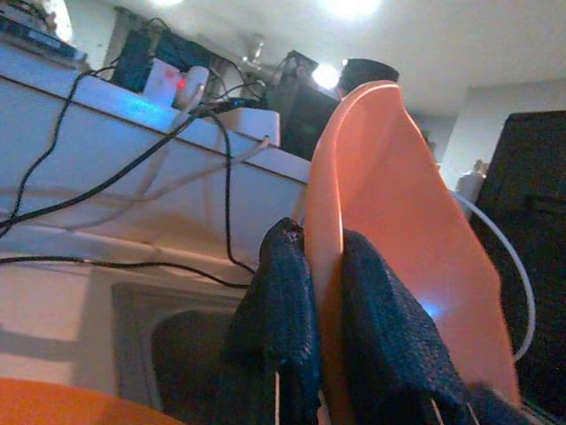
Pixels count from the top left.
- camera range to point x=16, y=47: 40.1 cm
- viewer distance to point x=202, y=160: 54.9 cm
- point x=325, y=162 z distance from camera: 9.5 cm
